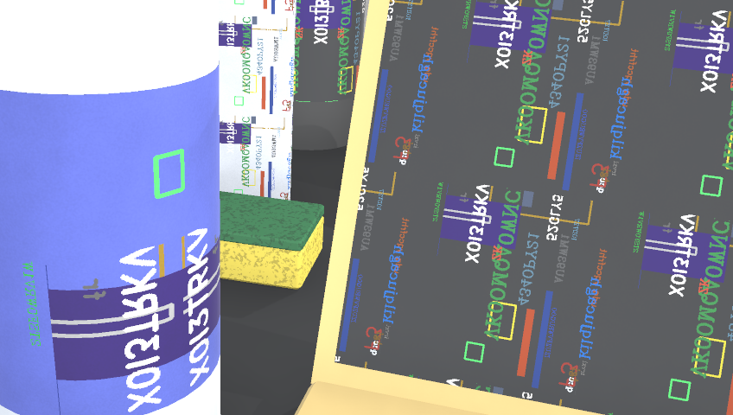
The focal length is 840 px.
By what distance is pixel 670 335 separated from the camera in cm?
33.7

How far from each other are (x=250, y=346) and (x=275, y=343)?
12 mm

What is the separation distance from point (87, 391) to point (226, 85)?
0.267 meters

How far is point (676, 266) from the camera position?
33.7cm

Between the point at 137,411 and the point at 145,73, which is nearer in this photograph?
the point at 145,73

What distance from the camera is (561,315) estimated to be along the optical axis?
13.60 inches

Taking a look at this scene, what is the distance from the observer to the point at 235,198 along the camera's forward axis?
19.69 inches

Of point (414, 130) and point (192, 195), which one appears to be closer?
point (192, 195)

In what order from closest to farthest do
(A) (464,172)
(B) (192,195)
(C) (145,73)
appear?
(C) (145,73)
(B) (192,195)
(A) (464,172)

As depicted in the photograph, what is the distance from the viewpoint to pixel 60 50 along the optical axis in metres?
0.236

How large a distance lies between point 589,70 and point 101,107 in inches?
7.79

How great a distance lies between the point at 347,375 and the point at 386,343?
0.023 m

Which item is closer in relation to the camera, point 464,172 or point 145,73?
point 145,73

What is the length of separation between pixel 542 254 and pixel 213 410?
0.146 meters

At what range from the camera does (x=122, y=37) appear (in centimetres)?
24.1

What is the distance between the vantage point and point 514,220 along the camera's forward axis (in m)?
0.350

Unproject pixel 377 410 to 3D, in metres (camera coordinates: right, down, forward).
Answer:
(0.004, 0.084, 0.349)

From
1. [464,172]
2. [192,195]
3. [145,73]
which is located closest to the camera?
[145,73]

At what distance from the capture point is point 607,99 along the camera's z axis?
0.344 m

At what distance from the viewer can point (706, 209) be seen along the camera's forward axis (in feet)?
1.100

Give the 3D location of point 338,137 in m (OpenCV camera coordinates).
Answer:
(-0.023, -0.056, 0.684)

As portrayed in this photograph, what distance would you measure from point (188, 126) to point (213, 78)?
20 mm

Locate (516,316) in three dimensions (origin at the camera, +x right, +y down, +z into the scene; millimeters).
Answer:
(62, 45, 349)
